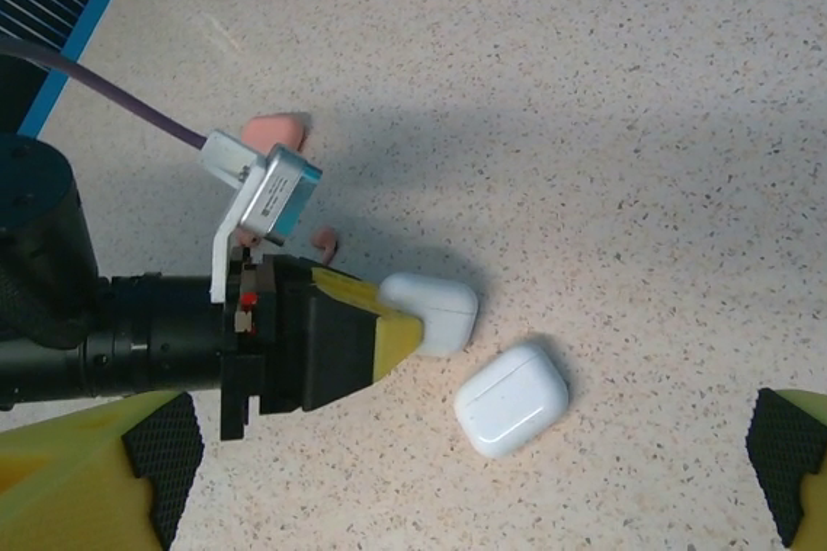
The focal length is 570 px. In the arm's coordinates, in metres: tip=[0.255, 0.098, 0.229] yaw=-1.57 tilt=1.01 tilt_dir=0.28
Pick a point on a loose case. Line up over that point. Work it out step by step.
Loose case: pixel (510, 399)
Going straight down, the gripper lands at: (658, 476)
Gap right in the image ≈ -0.065 m
Gap up in the image ≈ 0.037 m
Image right, in the arm's axes = (cos(yaw), sin(yaw)) = (cos(-1.57), sin(-1.57)) = (0.001, -1.000)
Image up, in the arm's axes = (-sin(yaw), cos(yaw)) = (1.000, 0.001)
Move = gap right × image right + gap up × image up = -0.065 × (0.001, -1.000) + 0.037 × (1.000, 0.001) = (0.037, 0.065) m
Goal = tip + move = (0.255, 0.098) + (0.037, 0.065) = (0.292, 0.163) m
Distance to move = √(0.037² + 0.065²) = 0.075 m
Lined up already (within 0.02 m)? 0.075 ≥ 0.02, so no
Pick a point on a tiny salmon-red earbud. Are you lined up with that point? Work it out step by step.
Tiny salmon-red earbud: pixel (327, 242)
Going straight down, the gripper lands at: (658, 476)
Gap right in the image ≈ -0.205 m
Gap up in the image ≈ 0.159 m
Image right, in the arm's axes = (cos(yaw), sin(yaw)) = (cos(-1.57), sin(-1.57)) = (0.001, -1.000)
Image up, in the arm's axes = (-sin(yaw), cos(yaw)) = (1.000, 0.001)
Move = gap right × image right + gap up × image up = -0.205 × (0.001, -1.000) + 0.159 × (1.000, 0.001) = (0.159, 0.205) m
Goal = tip + move = (0.255, 0.098) + (0.159, 0.205) = (0.414, 0.303) m
Distance to move = √(0.159² + 0.205²) = 0.259 m
Lined up (within 0.02 m)? 0.259 ≥ 0.02, so no
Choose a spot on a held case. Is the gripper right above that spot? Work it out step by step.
Held case: pixel (429, 310)
Going straight down, the gripper lands at: (658, 476)
Gap right in the image ≈ -0.105 m
Gap up in the image ≈ 0.086 m
Image right, in the arm's axes = (cos(yaw), sin(yaw)) = (cos(-1.57), sin(-1.57)) = (0.001, -1.000)
Image up, in the arm's axes = (-sin(yaw), cos(yaw)) = (1.000, 0.001)
Move = gap right × image right + gap up × image up = -0.105 × (0.001, -1.000) + 0.086 × (1.000, 0.001) = (0.086, 0.105) m
Goal = tip + move = (0.255, 0.098) + (0.086, 0.105) = (0.341, 0.203) m
Distance to move = √(0.086² + 0.105²) = 0.136 m
Lined up (within 0.02 m)? 0.136 ≥ 0.02, so no
